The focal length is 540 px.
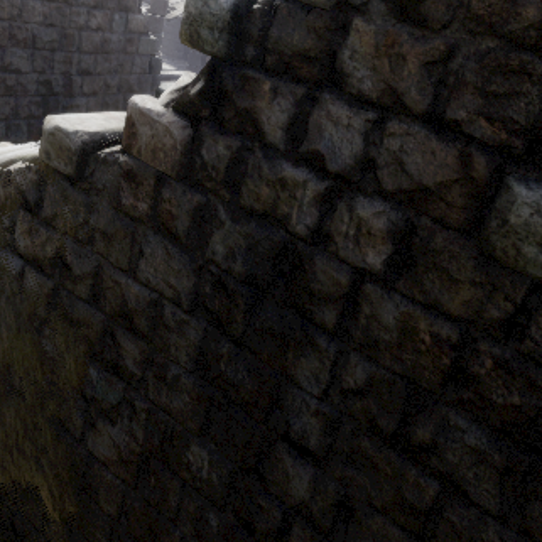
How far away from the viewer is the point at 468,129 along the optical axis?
2.35 meters

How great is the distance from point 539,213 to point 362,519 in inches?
79.2

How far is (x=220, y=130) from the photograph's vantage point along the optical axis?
9.97 feet

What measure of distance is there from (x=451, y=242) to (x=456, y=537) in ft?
5.04

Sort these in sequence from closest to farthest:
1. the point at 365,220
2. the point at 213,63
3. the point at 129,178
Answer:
1. the point at 365,220
2. the point at 213,63
3. the point at 129,178

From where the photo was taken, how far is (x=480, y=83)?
2260 millimetres

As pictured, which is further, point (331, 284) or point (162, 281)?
point (162, 281)

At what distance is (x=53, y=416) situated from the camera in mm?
4697

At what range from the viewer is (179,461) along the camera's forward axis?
4.05m

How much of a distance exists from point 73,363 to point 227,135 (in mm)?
2349

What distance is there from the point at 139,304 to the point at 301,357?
50.1 inches

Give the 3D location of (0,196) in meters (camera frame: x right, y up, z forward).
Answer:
(-2.22, 0.62, 4.28)

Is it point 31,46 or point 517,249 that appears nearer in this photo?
point 517,249

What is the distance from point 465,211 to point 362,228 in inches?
20.0

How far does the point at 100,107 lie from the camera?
10.3 meters

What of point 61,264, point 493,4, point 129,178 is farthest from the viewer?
point 61,264

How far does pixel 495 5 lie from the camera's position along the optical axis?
6.99 feet

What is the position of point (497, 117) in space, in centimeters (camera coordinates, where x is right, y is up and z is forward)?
(96, 67, 227)

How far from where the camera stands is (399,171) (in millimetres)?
2568

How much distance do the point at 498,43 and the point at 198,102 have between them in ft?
5.38

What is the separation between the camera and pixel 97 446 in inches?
177

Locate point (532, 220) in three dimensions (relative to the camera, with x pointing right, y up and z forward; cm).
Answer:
(108, 23, 229)
